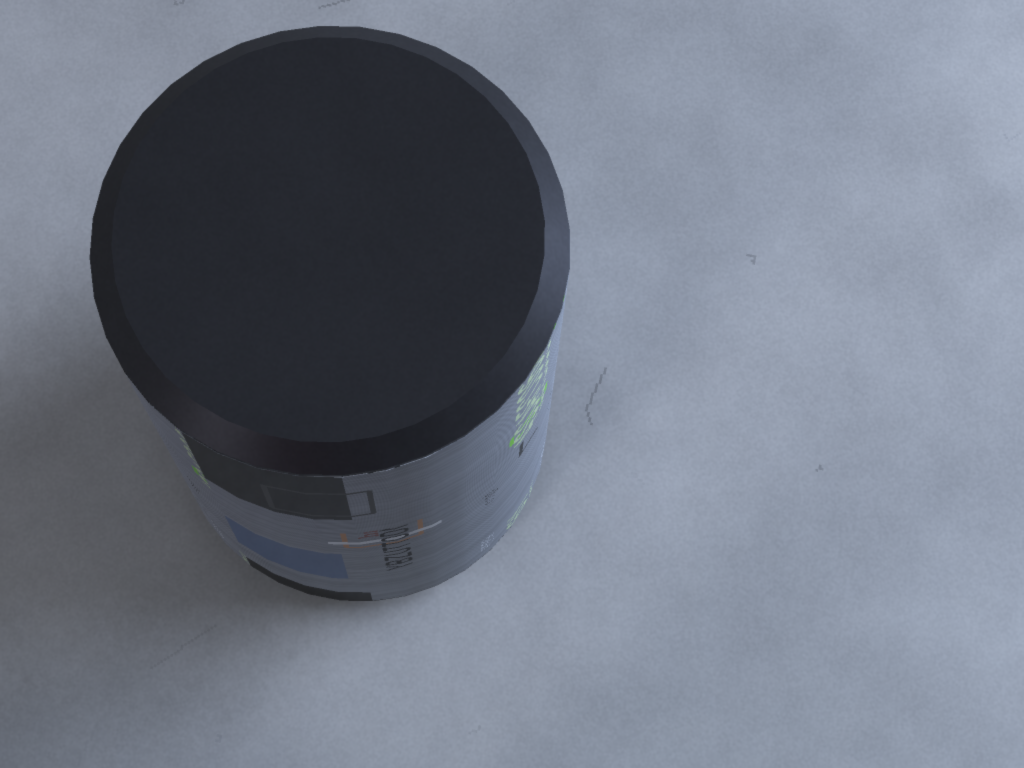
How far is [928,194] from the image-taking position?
42.8cm

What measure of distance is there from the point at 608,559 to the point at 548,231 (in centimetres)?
11.4

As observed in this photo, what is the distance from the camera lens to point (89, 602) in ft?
1.309

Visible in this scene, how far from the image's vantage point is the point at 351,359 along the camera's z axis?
0.982 feet

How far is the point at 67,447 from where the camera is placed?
1.338 ft

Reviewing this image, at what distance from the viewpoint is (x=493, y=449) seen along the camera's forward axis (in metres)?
0.323

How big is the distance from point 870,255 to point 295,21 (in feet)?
0.440

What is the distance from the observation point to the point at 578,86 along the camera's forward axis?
0.433 metres

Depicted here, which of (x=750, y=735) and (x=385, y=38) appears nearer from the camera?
(x=385, y=38)

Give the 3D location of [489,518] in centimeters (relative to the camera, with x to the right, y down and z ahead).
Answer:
(-0.4, 2.5, 37.0)

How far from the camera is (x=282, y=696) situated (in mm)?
394

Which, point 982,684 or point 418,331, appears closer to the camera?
point 418,331

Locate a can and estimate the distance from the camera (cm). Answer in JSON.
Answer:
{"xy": [339, 303], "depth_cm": 30.2}

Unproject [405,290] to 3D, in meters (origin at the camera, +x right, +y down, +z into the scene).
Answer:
(-0.016, -0.014, 0.303)

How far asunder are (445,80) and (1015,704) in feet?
0.582

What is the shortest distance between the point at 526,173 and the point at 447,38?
0.444ft

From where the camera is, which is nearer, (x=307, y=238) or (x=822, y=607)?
(x=307, y=238)

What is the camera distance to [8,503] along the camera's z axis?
0.404 metres
